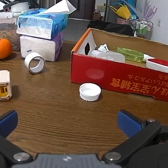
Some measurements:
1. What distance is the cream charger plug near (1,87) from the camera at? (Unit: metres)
About 0.253 metres.
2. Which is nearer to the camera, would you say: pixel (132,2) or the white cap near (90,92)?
The white cap near (90,92).
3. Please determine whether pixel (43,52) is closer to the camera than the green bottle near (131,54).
Yes.
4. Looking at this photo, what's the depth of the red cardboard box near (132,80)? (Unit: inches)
About 12.1 inches.
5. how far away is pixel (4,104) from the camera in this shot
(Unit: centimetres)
About 25.8 centimetres.
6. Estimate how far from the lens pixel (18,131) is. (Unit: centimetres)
About 21.7 centimetres.
